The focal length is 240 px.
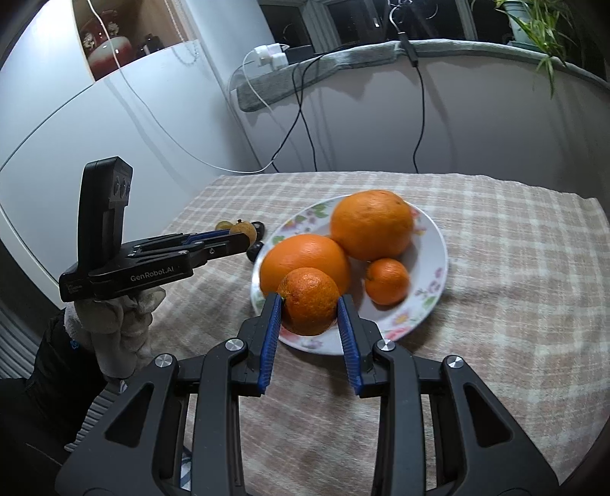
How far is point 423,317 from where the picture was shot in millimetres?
139

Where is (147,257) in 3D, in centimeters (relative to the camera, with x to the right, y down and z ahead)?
(-11.7, 1.2, 14.3)

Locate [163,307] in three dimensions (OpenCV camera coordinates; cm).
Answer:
(-20.2, 9.4, 27.8)

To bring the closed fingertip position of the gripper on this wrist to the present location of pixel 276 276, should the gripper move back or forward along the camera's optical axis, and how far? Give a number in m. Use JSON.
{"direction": "forward", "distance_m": 0.038}

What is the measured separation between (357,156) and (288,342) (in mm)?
466

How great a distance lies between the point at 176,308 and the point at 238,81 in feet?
2.031

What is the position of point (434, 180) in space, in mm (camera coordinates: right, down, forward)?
(178, -85, 286)

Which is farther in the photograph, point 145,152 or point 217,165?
point 217,165

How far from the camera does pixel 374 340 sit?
83mm

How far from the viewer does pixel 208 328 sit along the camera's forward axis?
230 millimetres

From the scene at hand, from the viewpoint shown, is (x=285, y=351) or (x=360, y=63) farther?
(x=360, y=63)

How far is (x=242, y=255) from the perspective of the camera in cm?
30.6

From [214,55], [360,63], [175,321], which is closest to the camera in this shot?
[175,321]

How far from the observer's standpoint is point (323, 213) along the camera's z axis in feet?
0.874

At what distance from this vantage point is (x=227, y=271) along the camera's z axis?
0.292 meters

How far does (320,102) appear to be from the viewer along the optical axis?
45.4 centimetres

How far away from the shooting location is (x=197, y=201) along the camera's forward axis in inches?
19.84

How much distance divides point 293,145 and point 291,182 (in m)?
0.232

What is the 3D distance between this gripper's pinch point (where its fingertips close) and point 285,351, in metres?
0.083

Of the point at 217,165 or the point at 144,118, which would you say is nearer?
the point at 144,118

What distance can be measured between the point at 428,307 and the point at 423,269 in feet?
0.139

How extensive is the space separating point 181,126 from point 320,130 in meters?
0.342

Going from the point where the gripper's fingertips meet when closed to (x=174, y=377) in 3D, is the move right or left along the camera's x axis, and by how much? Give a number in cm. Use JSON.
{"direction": "left", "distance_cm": 4.5}

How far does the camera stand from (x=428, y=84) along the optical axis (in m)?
0.312

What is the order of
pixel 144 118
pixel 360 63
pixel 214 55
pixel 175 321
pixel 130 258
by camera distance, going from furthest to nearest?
pixel 214 55, pixel 144 118, pixel 360 63, pixel 175 321, pixel 130 258

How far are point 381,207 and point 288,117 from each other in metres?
0.457

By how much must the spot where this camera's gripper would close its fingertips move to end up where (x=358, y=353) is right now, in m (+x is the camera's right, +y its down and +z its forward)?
(0.017, 0.003, -0.055)
